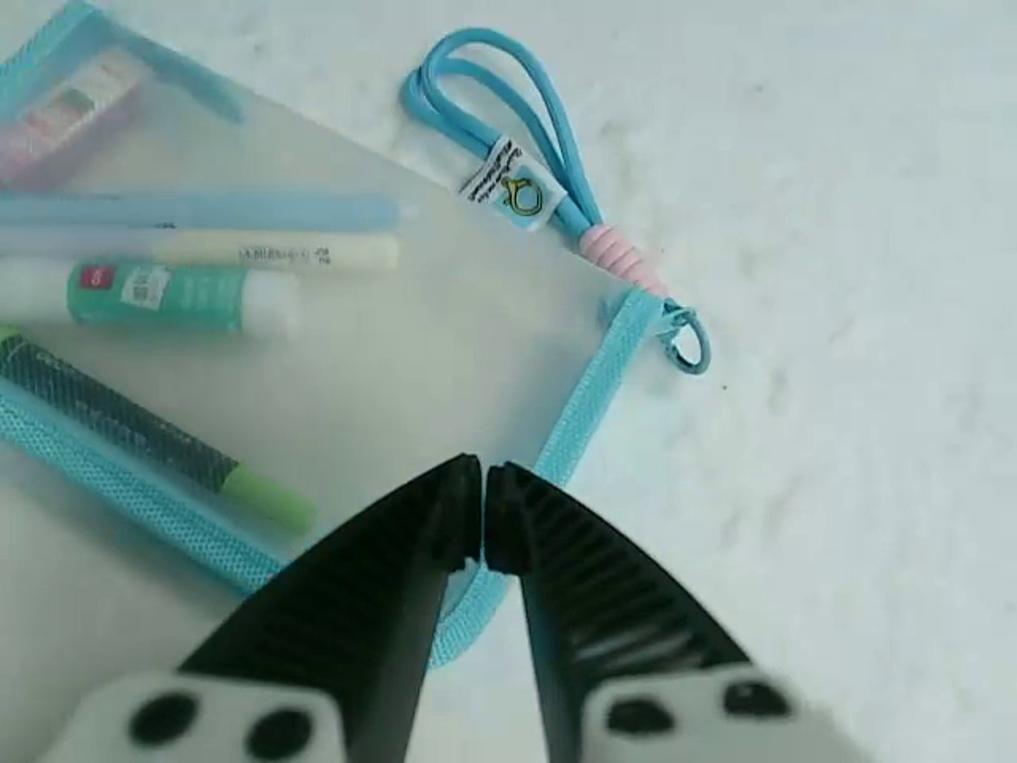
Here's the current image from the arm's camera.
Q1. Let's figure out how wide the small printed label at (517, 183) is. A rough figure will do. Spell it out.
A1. three centimetres

